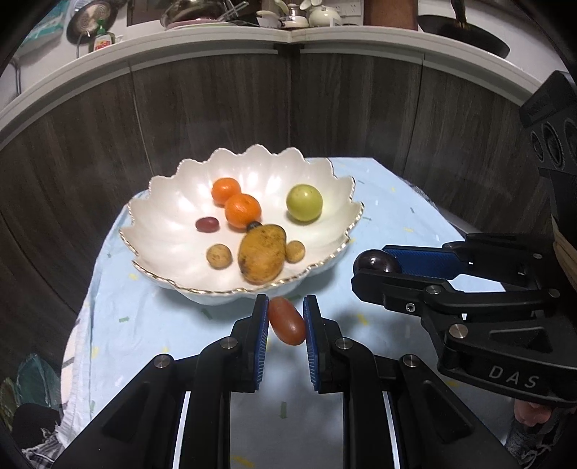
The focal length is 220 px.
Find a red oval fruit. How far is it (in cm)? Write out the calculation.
Position in the image: (287, 323)
Endpoints: (272, 328), (299, 313)
Size in the image = sqrt((299 - 272)^2 + (328 - 313)^2) = 31 px
Real size ≈ 1.6 cm
Distance = focal length * real size / size in the image = 220 * 1.6 / 31 = 11.4 cm
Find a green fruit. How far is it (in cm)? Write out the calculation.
Position in the image: (303, 199)
Endpoints: (301, 221), (307, 184)
Size in the image = sqrt((307 - 301)^2 + (221 - 184)^2) = 37 px
Real size ≈ 4.8 cm
Distance = focal length * real size / size in the image = 220 * 4.8 / 37 = 28.5 cm
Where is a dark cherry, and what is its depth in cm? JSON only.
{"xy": [375, 259], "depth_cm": 11.6}
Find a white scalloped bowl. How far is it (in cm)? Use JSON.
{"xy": [165, 241], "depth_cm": 25.1}
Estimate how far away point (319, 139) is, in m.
0.591
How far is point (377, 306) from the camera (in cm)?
20.9
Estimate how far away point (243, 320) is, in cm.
9.8
